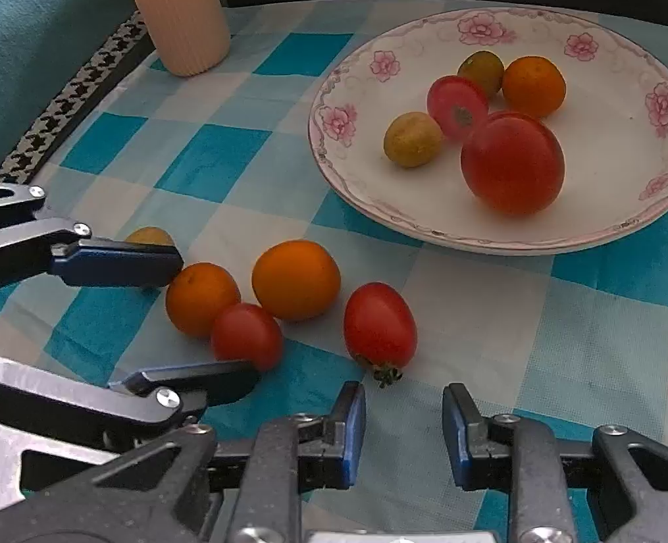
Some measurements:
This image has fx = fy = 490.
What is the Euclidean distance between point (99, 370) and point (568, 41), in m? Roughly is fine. Best guess: 0.30 m.
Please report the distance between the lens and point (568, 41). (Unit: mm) Maybe 233 mm.
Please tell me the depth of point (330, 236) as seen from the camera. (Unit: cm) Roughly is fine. That's 22 cm.
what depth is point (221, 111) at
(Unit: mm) Roughly 305 mm.
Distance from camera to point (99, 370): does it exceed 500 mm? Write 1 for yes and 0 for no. 0
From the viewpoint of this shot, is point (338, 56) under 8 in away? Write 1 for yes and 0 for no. 0
